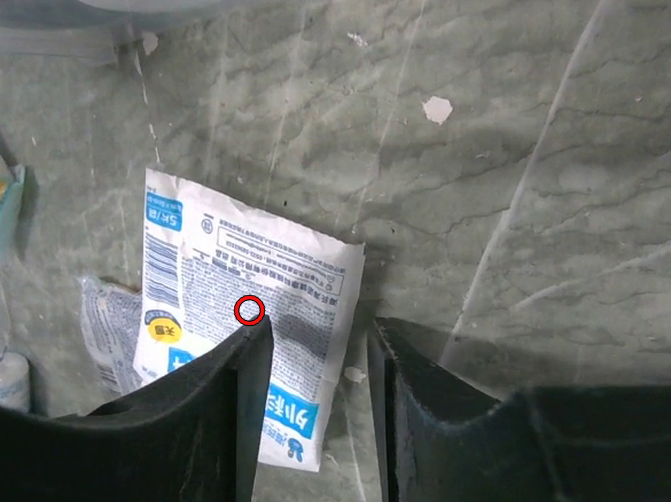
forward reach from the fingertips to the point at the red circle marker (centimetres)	0.7
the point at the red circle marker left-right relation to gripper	left
